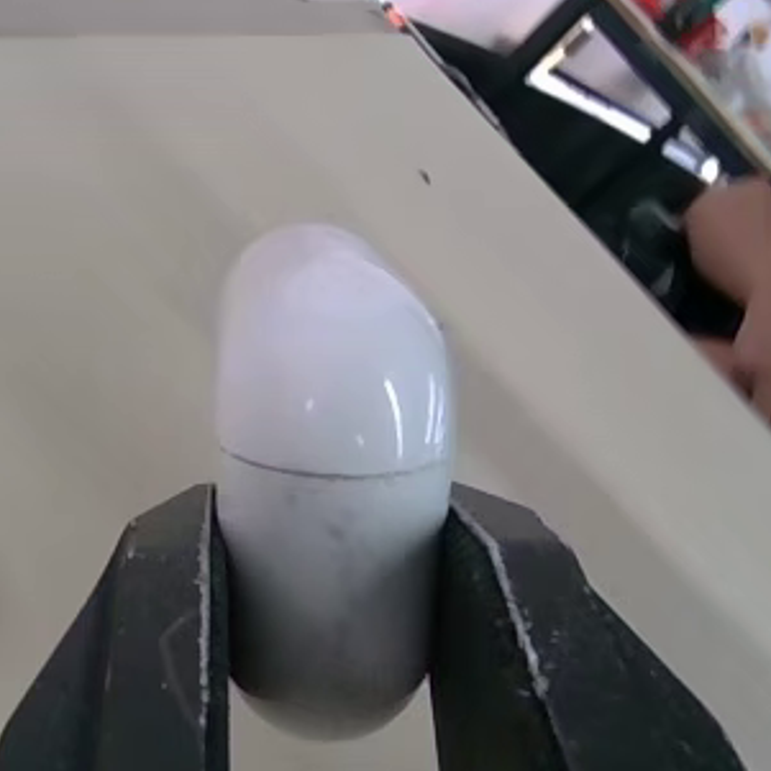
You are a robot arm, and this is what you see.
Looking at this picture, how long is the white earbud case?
4.4 centimeters
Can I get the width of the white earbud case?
1.9 centimeters
